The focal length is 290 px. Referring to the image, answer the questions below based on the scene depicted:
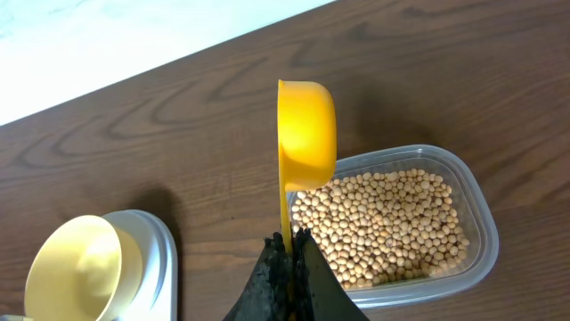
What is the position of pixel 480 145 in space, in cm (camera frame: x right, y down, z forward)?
(21.0, -1.4, 30.3)

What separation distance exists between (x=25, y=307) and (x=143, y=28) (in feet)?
1.243

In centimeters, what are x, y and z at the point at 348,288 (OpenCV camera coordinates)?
(5.3, 10.4, 23.0)

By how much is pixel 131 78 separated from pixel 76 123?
0.418 feet

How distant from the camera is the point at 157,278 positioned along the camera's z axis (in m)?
0.314

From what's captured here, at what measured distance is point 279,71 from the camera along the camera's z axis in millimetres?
422

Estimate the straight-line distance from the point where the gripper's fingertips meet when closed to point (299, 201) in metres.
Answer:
0.171

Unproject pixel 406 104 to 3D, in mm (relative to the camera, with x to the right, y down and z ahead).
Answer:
(149, -65, 346)

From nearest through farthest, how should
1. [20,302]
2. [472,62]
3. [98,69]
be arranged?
[472,62]
[20,302]
[98,69]

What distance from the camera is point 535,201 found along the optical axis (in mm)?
270

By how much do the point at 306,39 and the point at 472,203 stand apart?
0.318 metres

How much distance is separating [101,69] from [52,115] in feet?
0.494

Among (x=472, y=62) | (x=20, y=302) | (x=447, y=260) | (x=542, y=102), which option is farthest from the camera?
(x=20, y=302)

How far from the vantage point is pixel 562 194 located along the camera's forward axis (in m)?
0.266

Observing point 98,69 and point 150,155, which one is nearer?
point 150,155

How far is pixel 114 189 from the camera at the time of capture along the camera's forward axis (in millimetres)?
426

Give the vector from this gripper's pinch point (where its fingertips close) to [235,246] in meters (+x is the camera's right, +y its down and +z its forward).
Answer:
(-0.054, 0.067, 0.243)

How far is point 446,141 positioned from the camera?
1.033ft

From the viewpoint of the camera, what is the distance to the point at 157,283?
1.026ft

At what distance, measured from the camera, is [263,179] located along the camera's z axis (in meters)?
0.360

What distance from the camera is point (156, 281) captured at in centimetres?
31.3

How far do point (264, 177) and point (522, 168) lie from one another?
272mm

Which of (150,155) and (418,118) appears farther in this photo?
(150,155)

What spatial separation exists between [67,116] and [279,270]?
0.608 meters

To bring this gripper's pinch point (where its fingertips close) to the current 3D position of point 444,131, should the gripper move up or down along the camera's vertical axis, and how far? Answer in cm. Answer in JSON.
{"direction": "up", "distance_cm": 6.5}

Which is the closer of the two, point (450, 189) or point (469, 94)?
point (450, 189)

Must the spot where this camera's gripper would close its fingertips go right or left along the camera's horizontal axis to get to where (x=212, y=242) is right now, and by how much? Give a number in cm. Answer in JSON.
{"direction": "left", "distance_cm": 8.4}
